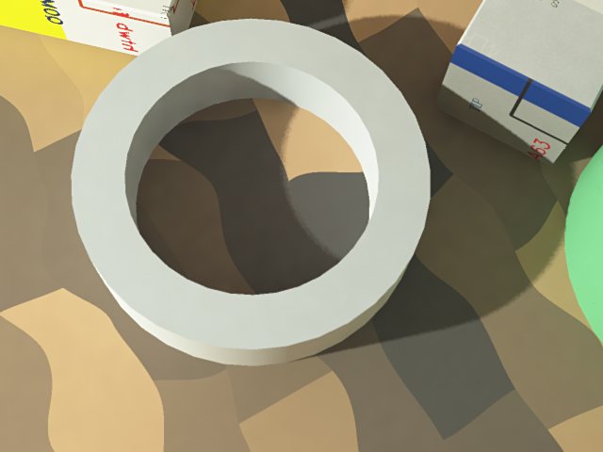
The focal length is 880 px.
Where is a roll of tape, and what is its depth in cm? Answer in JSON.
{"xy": [245, 73], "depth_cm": 28.5}
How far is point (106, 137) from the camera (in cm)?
26.7
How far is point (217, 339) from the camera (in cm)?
24.8
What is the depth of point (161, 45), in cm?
27.9
